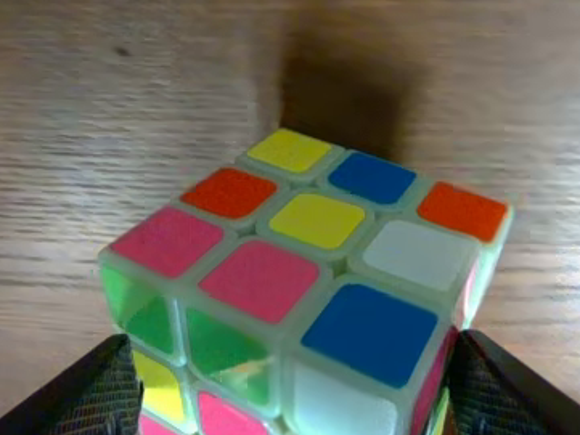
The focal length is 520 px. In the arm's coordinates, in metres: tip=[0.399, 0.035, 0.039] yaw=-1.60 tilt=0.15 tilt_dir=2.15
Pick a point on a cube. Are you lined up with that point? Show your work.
Cube: pixel (307, 292)
Where the gripper would land: (295, 358)
Error right in the image ≈ 0.002 m
Error up in the image ≈ 0.021 m
Image right, in the arm's axes = (cos(yaw), sin(yaw)) = (cos(-1.60), sin(-1.60)) = (-0.029, -1.000)
Image up, in the arm's axes = (-sin(yaw), cos(yaw)) = (1.000, -0.029)
Move = error right * image right + error up * image up = 0.002 * (-0.029, -1.000) + 0.021 * (1.000, -0.029) = (0.021, -0.003) m
New position = tip + move = (0.399, 0.035) + (0.021, -0.003) = (0.420, 0.032) m
Length of the move = sqrt(0.021^2 + (-0.003)^2) = 0.021 m
Lined up (within 0.02 m)? 0.021 >= 0.02, so no
